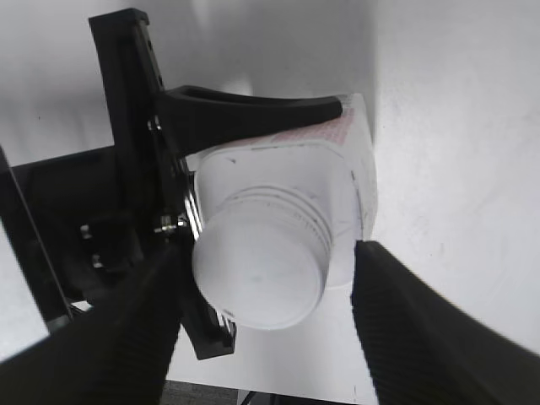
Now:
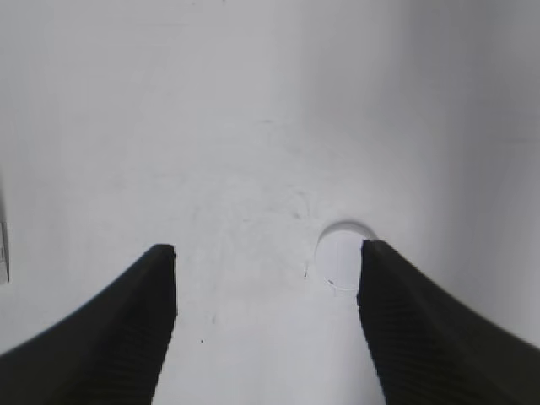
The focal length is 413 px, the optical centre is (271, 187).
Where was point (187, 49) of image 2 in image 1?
out of view
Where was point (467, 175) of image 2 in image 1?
out of view
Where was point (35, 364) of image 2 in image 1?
on the gripper
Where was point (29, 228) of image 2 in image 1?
[421, 81]
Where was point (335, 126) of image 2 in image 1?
out of view
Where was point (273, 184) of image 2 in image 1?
out of view
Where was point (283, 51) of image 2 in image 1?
out of view
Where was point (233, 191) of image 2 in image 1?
out of view
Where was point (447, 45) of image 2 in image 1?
out of view
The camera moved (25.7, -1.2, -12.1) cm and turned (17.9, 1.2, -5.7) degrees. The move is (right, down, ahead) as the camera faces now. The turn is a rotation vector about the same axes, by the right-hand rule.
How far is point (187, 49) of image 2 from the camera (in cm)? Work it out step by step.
Match in image 1: out of view, so can't triangulate
Estimated depth ≈ 26.2 cm
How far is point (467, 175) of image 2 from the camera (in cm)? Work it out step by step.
Match in image 1: out of view, so can't triangulate
Estimated depth ≈ 22.9 cm
